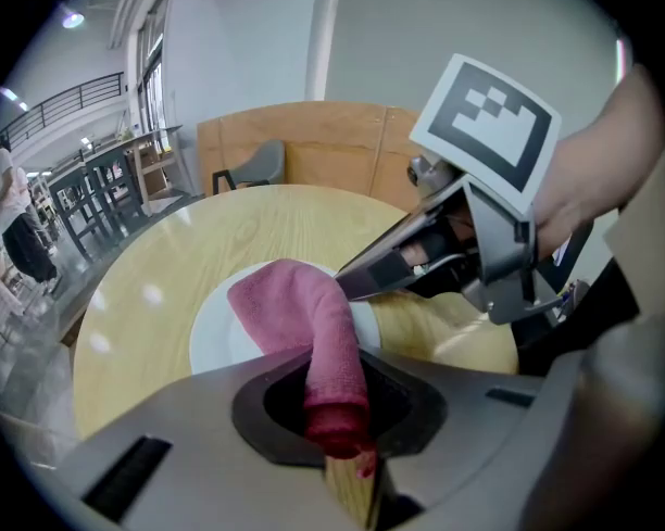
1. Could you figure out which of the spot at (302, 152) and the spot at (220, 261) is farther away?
The spot at (302, 152), by depth.
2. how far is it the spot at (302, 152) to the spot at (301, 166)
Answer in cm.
Looks like 8.2 cm.
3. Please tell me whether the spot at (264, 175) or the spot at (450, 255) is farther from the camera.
The spot at (264, 175) is more distant.
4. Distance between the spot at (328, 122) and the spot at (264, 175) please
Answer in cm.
About 51.4 cm.
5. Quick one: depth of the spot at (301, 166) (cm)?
That's 85.7 cm.
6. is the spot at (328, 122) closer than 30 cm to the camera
no
